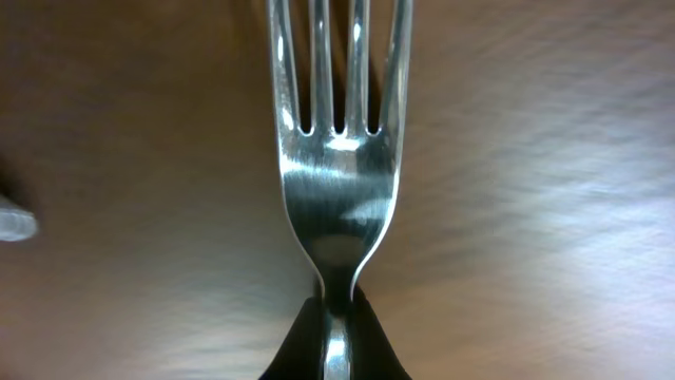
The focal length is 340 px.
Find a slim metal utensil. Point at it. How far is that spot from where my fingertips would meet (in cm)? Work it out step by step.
Where the fingertips would meet: pixel (333, 314), depth ≈ 9.5 cm
Slim metal utensil: pixel (339, 165), depth ≈ 7.2 cm
Forward = object depth - fingertip depth = 7.2 - 9.5 = -2.3 cm
Right of the fingertips ≈ 0.1 cm
Down from the fingertips ≈ -4.0 cm
Distance = √(forward² + right² + down²) = √((-2.3)² + 0.1² + (-4.0)²) = 4.6 cm
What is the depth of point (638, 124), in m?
0.067
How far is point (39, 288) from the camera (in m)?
0.109
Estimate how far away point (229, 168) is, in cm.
8.2
